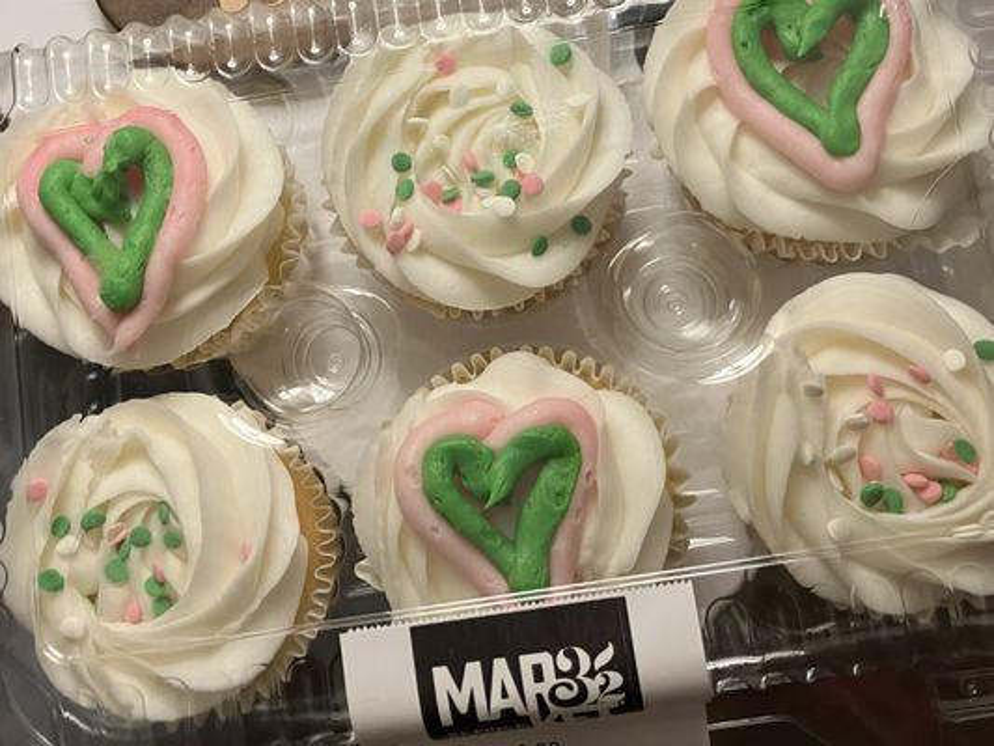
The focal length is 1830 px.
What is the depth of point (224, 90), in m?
0.425
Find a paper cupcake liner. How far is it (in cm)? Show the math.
Position in the image: (843, 252)
Edges: (694, 211), (989, 211)
Apparent size = 989 - 694 = 295 px
Physical size ≈ 6.5 cm
Distance = focal length * physical size / apparent size = 1830 * 6.5 / 295 = 40.3 cm
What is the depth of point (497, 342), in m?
0.426
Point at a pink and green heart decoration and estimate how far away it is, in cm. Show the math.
Position in the image: (122, 202)
Edges: (118, 118), (118, 349)
Apparent size = 349 - 118 = 231 px
Physical size ≈ 5.1 cm
Distance = focal length * physical size / apparent size = 1830 * 5.1 / 231 = 40.4 cm
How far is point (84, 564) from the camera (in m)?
0.388
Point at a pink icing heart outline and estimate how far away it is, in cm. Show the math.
Position in the image: (166, 237)
Edges: (120, 116), (122, 349)
Apparent size = sqrt((122 - 120)^2 + (349 - 116)^2) = 233 px
Physical size ≈ 5.2 cm
Distance = focal length * physical size / apparent size = 1830 * 5.2 / 233 = 40.8 cm
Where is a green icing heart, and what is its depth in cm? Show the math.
Position in the image: (112, 209)
Edges: (110, 308), (116, 131)
Apparent size = sqrt((116 - 110)^2 + (308 - 131)^2) = 177 px
Physical size ≈ 3.9 cm
Distance = focal length * physical size / apparent size = 1830 * 3.9 / 177 = 40.3 cm
